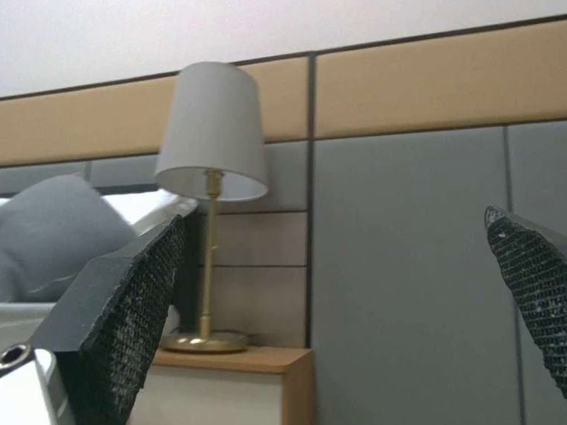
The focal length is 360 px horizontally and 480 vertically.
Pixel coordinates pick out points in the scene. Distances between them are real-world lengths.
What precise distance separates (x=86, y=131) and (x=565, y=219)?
1.558 meters

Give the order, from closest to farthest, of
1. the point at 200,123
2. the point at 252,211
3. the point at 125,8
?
the point at 200,123 < the point at 252,211 < the point at 125,8

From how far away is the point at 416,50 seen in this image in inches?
41.19

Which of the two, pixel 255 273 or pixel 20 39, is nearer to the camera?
pixel 255 273

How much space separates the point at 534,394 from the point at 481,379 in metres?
0.120

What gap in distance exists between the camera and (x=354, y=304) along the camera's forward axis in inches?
39.53

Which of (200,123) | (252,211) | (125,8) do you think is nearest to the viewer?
(200,123)

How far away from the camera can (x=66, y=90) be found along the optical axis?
1.459 m

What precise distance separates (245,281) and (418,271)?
507 mm

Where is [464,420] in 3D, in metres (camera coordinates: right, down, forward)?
(0.457, 0.395, 0.881)

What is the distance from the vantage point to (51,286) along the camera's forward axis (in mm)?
820

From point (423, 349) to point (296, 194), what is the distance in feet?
1.583

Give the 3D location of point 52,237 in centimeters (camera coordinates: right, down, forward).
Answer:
(-51.7, 4.2, 84.0)

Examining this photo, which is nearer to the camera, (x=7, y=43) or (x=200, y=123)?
(x=200, y=123)

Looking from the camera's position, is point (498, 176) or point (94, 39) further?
point (94, 39)

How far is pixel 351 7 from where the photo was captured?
115.7cm

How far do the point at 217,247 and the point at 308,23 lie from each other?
0.625 m

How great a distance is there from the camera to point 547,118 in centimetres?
91.1

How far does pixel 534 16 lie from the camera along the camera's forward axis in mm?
979

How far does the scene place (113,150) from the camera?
1.341 m

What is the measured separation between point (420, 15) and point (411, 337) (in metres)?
0.720

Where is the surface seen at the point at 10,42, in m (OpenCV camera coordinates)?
(-1.154, -0.541, 1.595)

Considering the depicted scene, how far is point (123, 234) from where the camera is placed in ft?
2.987
